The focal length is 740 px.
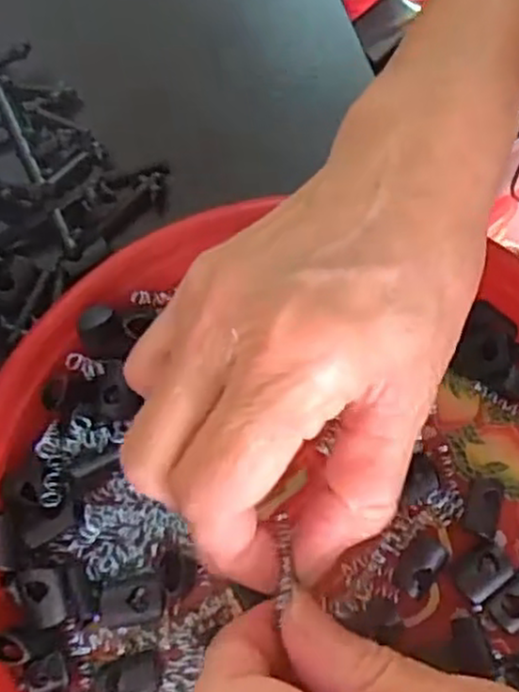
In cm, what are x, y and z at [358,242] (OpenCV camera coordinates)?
(2.5, -2.6, 18.5)

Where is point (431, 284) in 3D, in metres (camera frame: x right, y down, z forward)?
(0.045, -0.016, 0.188)

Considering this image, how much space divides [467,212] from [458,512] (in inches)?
4.40

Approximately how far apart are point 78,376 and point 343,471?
124 millimetres

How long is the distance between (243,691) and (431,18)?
0.208 m

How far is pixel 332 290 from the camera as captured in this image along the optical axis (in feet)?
0.574

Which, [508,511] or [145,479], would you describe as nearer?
[145,479]

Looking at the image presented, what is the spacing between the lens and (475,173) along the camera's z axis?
20.4 centimetres

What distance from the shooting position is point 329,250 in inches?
7.19

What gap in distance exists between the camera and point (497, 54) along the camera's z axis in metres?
0.222

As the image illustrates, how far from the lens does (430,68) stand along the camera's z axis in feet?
0.732

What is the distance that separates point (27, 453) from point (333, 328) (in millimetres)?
152

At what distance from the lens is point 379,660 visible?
7.38 inches

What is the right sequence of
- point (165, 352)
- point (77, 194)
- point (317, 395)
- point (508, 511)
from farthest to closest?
point (77, 194) > point (508, 511) > point (165, 352) > point (317, 395)

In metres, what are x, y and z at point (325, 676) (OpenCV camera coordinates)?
(0.017, 0.080, 0.184)

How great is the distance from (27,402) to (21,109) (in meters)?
0.135

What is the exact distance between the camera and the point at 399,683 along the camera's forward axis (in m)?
0.182

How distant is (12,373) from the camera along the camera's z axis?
0.920 feet

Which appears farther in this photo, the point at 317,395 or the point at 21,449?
the point at 21,449

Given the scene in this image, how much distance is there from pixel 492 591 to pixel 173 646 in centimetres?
10.9

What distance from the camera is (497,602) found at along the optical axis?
9.68 inches

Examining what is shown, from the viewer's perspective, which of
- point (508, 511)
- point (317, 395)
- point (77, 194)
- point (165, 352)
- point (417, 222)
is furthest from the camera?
point (77, 194)

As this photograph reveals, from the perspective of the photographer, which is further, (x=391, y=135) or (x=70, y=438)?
(x=70, y=438)
